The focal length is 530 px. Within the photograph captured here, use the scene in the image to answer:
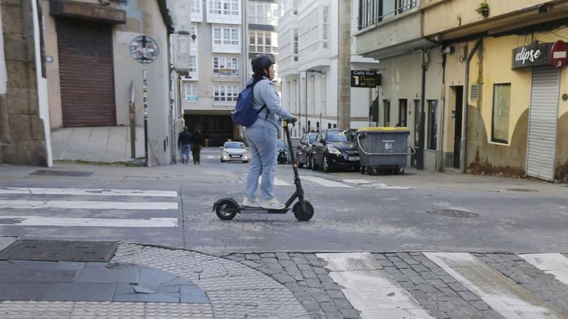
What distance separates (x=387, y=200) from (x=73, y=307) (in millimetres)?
5954

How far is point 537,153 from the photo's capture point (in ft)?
43.5

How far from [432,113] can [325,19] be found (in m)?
18.9

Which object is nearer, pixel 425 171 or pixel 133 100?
pixel 133 100

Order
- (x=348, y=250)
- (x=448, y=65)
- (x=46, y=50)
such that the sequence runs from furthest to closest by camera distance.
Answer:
1. (x=448, y=65)
2. (x=46, y=50)
3. (x=348, y=250)

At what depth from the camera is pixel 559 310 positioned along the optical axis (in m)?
4.19

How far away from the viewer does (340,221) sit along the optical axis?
22.6ft

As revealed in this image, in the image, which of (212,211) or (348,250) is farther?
(212,211)

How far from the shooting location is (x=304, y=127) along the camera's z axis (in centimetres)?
4597

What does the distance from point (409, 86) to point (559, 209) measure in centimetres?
1363

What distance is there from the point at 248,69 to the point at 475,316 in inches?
2451

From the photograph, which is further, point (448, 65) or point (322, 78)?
point (322, 78)

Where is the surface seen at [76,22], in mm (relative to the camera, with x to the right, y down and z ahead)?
(-5689, -3769, 14570)

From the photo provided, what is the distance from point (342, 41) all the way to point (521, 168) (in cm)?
2177

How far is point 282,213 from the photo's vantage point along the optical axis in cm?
663

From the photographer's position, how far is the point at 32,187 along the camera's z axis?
26.7ft

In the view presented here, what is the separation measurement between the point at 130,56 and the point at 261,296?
12.9 meters

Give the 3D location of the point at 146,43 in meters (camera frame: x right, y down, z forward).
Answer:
(-3.41, -2.89, 13.22)

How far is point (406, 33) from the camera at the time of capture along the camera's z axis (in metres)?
18.9

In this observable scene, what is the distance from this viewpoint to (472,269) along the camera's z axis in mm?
5102

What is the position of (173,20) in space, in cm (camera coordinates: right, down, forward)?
(-488, -615, 2345)

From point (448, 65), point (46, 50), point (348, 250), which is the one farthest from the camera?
point (448, 65)

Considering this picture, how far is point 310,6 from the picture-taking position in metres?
39.4
